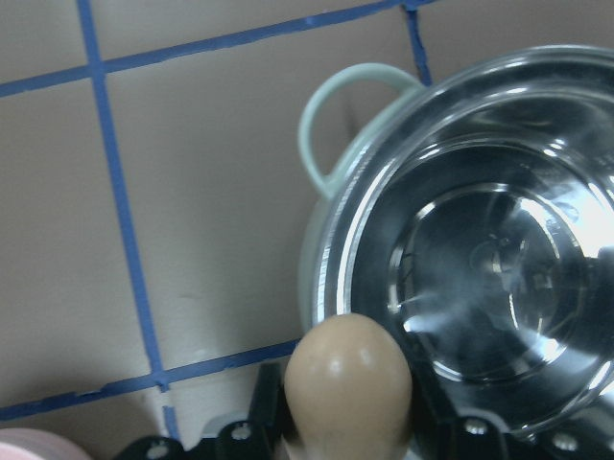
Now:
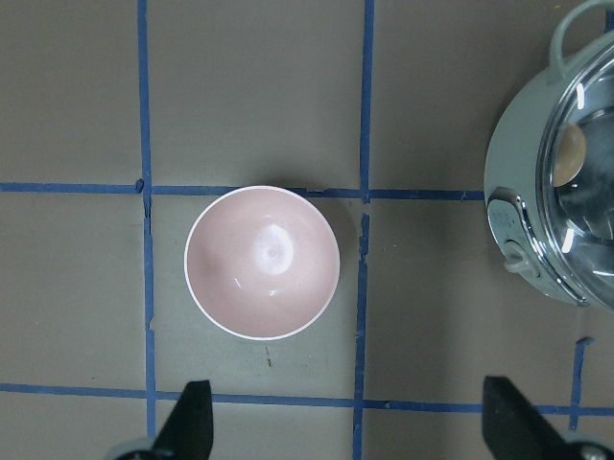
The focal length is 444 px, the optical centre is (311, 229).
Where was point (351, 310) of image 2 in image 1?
out of view
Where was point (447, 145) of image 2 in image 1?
[255, 284]
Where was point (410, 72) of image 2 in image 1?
[180, 201]
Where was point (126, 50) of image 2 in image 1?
out of view
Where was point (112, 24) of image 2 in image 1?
out of view
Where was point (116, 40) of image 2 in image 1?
out of view
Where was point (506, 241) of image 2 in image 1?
hidden
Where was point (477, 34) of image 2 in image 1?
[255, 133]
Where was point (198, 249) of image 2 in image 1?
out of view
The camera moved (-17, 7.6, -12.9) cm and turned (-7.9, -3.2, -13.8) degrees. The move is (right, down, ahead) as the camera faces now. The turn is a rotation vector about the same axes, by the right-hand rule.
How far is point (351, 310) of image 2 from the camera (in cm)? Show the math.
In image 1: out of view, so can't triangulate
Estimated depth ≈ 49.2 cm
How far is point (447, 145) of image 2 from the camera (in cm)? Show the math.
In image 1: (255, 284)
Lens distortion: small
Without the rotation = (255, 284) rotated by (7.9, 3.2, 13.8) degrees = (276, 211)
Disparity in x = 276 - 447 = -171 px
Pixels from centre = 276 - 311 = -35 px
Depth = (focal length * move right - pixels from centre * move ahead) / disparity = (444 * (-17) - (-35) * (-12.9)) / (-171) = (-7548 - 451.5) / (-171) = -7999.5 / (-171) = 46.8 cm
